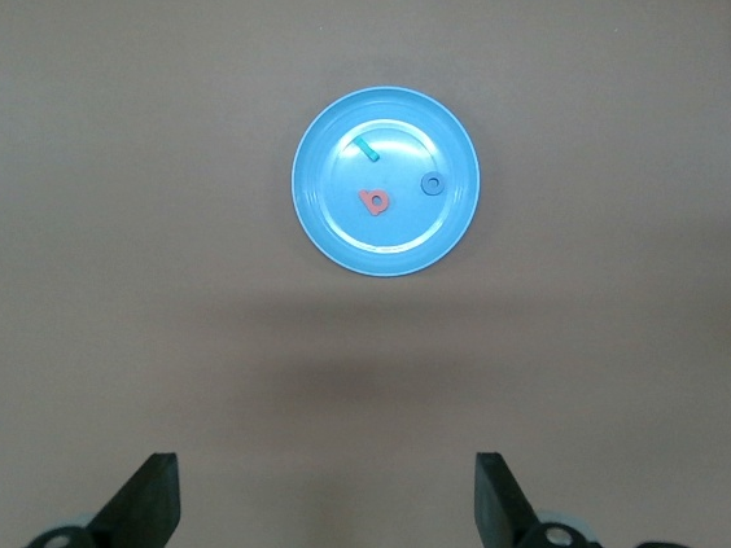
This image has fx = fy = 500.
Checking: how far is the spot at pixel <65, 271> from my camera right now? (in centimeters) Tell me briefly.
Looks like 57.5 centimeters.
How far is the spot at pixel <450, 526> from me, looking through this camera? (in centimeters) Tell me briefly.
About 61.7 centimeters.
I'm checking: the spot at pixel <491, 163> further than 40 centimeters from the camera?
yes
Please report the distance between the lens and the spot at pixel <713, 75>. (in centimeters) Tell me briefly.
Approximately 52.6 centimeters.
